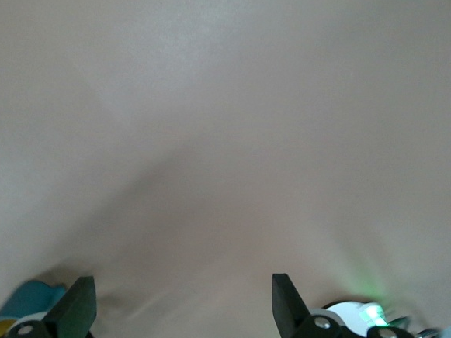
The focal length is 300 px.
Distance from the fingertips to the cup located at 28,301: 438 mm.
